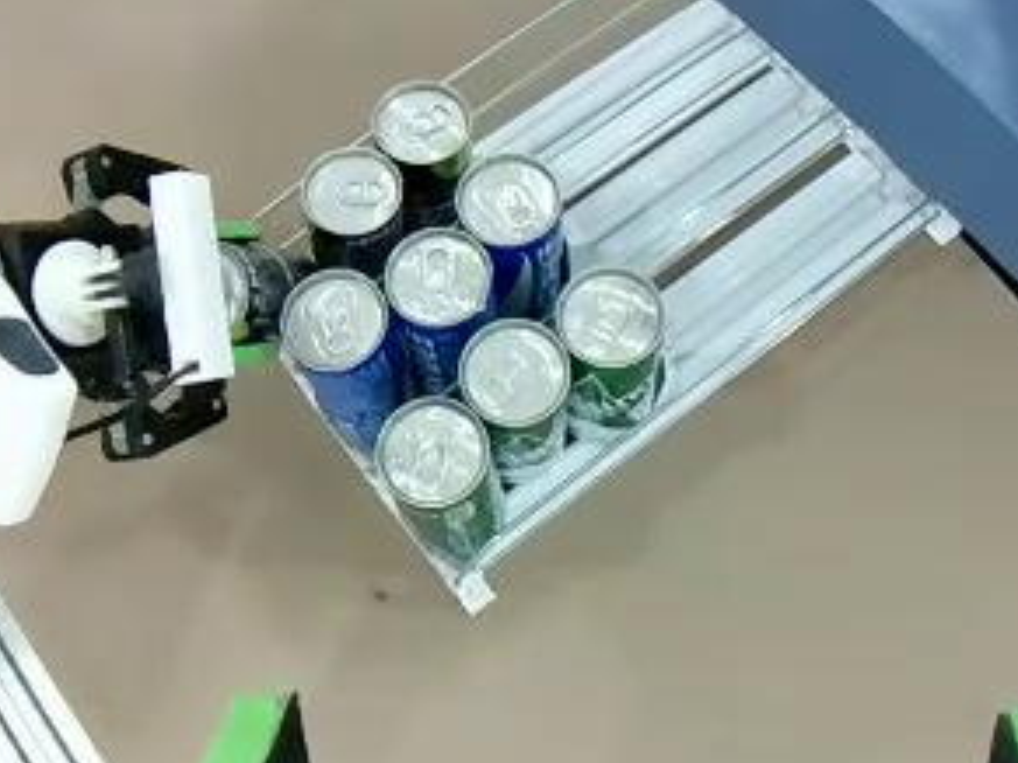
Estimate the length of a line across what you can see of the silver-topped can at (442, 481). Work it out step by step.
Physical size ~ 4.9 cm
Endpoints: (395, 505), (492, 457)
Apparent size = sqrt((492 - 395)**2 + (505 - 457)**2) = 108 px
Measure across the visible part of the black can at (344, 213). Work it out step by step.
Physical size ~ 5.0 cm
Endpoints: (302, 213), (400, 213)
Apparent size = 400 - 302 = 98 px
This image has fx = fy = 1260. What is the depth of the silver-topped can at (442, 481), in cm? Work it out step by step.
Depth = focal length * physical size / apparent size = 1260 * 4.9 / 108 = 57.2 cm
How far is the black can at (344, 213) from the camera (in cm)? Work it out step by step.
Depth = focal length * physical size / apparent size = 1260 * 5.0 / 98 = 64.3 cm
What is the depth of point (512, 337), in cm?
58.1
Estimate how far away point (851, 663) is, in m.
0.679
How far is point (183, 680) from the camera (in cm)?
66.5
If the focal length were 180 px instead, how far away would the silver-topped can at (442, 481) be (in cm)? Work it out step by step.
Depth = focal length * physical size / apparent size = 180 * 4.9 / 108 = 8.2 cm
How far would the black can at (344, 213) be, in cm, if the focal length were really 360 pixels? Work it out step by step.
Depth = focal length * physical size / apparent size = 360 * 5.0 / 98 = 18.4 cm
